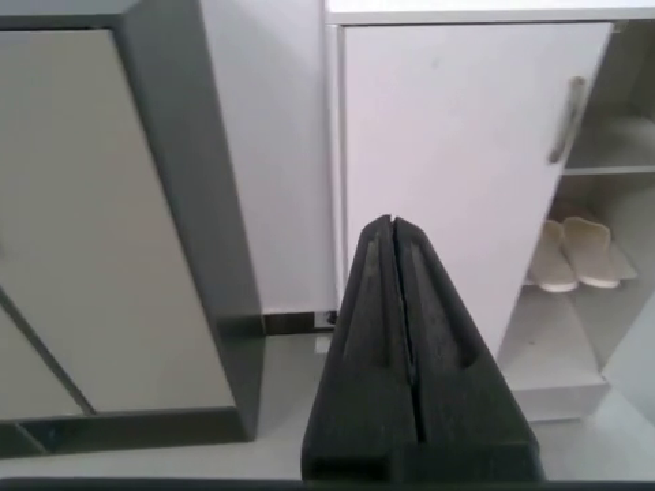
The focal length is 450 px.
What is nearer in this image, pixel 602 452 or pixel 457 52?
pixel 457 52

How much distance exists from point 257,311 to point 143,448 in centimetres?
32.4

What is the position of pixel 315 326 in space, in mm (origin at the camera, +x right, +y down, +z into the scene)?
(-28, 186, 1035)

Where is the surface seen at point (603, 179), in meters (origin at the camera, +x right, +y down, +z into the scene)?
(0.489, -0.118, 0.776)

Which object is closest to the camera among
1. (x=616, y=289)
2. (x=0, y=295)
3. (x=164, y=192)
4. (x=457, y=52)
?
(x=457, y=52)

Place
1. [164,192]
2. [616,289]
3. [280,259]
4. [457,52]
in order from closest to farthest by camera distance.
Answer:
[457,52] → [164,192] → [616,289] → [280,259]

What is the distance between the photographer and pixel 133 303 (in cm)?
58.5

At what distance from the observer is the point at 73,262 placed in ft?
1.77

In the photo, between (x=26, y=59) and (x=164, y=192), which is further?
(x=164, y=192)

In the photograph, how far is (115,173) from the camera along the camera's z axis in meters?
0.46

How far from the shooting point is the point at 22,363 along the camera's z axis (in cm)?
67.2

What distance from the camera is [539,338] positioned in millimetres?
848

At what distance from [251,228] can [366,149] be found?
1.484ft

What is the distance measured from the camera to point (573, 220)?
28.95 inches

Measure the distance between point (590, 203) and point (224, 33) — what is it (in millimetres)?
682

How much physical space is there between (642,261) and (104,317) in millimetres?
788

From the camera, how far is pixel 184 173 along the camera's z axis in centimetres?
51.4

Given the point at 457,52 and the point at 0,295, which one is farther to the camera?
the point at 0,295

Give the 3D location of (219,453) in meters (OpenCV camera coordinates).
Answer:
(-0.204, 0.391, 0.856)

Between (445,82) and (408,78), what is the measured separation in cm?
3.4

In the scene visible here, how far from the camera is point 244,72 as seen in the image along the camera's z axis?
0.67m

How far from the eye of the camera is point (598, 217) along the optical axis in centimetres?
78.5

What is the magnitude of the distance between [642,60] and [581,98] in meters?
0.37
